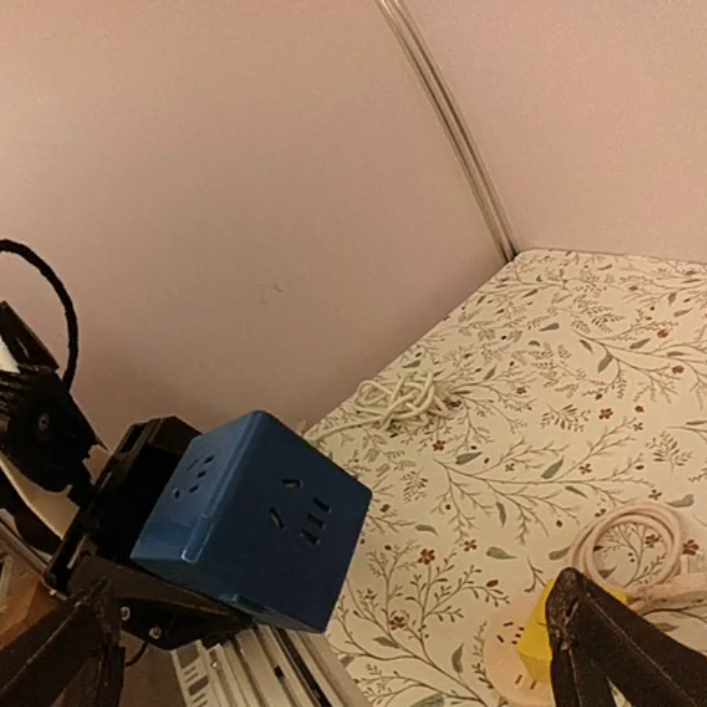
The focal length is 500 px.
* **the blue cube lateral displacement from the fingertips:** 2.4cm left
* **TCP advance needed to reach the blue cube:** 5.1cm
